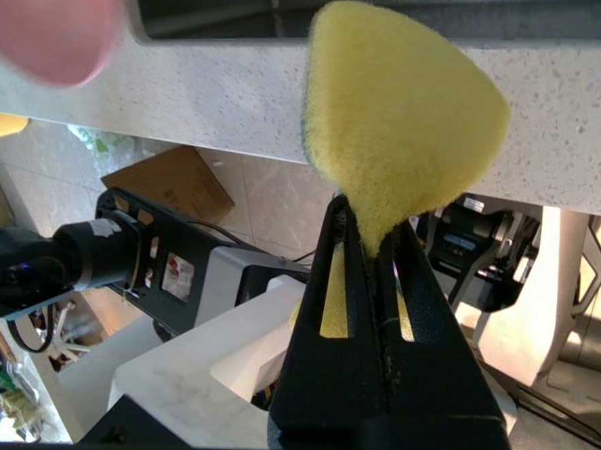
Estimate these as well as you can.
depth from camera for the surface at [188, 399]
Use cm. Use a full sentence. Relative to the camera, the surface at [188, 399] sits at a depth of 28.3 cm.
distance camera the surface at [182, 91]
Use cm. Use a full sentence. From where the picture was taken, the surface at [182, 91] is about 43.2 cm away.
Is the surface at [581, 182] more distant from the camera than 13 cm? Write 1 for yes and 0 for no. 1
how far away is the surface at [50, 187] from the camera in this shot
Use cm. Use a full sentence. From the lens, the surface at [50, 187] is about 259.8 cm away.
